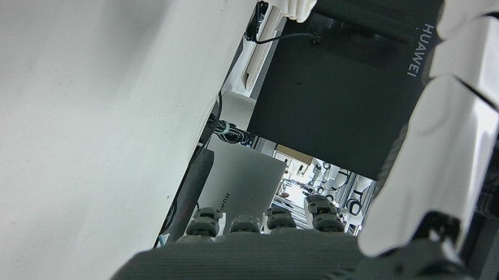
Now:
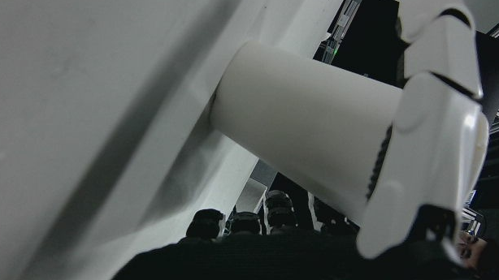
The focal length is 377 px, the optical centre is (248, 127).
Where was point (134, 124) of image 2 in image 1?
out of view
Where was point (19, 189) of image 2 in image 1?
out of view
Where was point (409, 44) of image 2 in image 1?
on the gripper
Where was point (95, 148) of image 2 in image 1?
out of view
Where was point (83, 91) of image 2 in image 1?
out of view
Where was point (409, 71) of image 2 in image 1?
on the gripper
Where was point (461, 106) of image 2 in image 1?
moved
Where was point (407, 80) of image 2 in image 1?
on the gripper
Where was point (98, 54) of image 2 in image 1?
out of view
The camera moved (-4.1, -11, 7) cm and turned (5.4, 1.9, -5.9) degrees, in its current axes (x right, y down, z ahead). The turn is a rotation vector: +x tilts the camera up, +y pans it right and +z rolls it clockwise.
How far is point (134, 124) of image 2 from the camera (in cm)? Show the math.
Match in image 1: out of view, so can't triangulate
Depth by eye ~ 12.2 cm
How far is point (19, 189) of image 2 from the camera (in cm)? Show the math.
Match in image 1: out of view, so can't triangulate
Depth by eye ~ 8.4 cm
